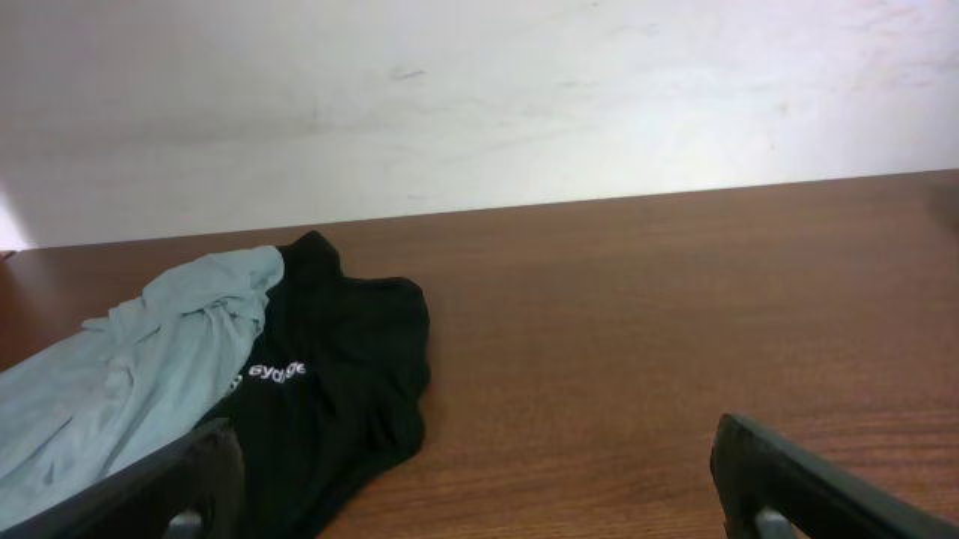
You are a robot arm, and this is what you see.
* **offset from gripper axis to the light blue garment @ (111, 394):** 25.3cm left, 15.0cm down
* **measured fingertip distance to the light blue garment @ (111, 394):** 34.8cm
